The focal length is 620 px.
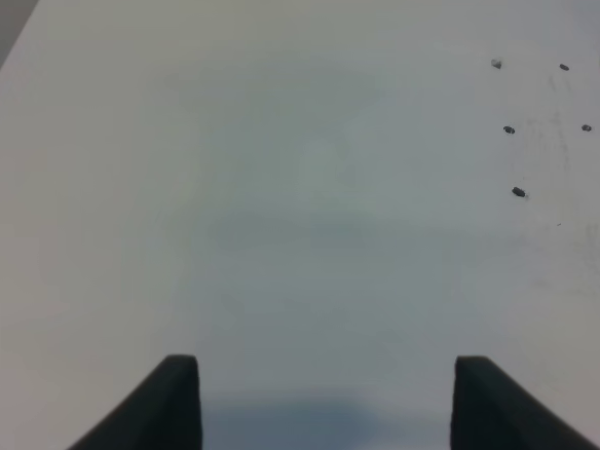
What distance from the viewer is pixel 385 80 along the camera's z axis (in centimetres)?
44.3

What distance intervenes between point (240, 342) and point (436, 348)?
9.8 centimetres

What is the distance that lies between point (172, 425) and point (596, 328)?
0.960 feet

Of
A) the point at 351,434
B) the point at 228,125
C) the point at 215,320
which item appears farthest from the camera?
the point at 228,125

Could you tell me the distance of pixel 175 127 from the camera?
403 mm

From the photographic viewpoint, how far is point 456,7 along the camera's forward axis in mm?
504

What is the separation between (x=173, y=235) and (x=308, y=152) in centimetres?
10.3

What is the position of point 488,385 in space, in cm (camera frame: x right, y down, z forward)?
(3.1, 2.7, 10.4)

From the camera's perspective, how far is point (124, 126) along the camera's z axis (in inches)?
15.83

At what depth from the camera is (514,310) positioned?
33.0cm

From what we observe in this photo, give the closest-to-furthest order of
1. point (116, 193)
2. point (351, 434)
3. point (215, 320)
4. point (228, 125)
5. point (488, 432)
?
point (488, 432), point (351, 434), point (215, 320), point (116, 193), point (228, 125)

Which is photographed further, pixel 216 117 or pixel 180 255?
pixel 216 117

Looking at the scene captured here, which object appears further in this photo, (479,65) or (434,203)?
(479,65)

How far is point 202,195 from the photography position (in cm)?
37.0

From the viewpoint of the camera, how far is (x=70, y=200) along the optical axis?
0.363 m

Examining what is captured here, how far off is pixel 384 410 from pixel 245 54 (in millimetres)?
276

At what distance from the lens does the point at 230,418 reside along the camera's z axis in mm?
288

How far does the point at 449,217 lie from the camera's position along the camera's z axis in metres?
0.368

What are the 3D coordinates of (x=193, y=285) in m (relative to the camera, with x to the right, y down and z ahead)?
(-0.056, 0.032, 0.331)

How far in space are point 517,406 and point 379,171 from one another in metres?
0.298

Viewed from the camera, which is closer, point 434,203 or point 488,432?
point 488,432

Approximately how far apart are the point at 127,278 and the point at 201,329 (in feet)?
0.166

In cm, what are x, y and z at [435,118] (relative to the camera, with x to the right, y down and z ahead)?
(9.2, -7.2, 42.1)
